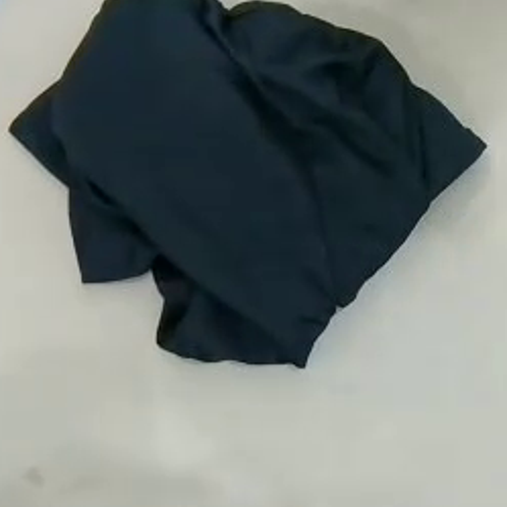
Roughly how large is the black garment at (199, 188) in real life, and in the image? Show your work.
Real span: about 20.0 cm
Opposite edges: (125, 278), (334, 27)
Apparent span = sqrt((334 - 125)^2 + (278 - 27)^2) = 327 px
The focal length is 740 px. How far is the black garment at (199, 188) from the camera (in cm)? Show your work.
Depth = focal length * real span / apparent span = 740 * 20.0 / 327 = 45.3 cm
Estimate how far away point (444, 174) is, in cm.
45.1
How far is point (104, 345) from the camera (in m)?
0.445
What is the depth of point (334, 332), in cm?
45.9
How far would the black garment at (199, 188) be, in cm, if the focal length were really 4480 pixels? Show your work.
Depth = focal length * real span / apparent span = 4480 * 20.0 / 327 = 274.0 cm
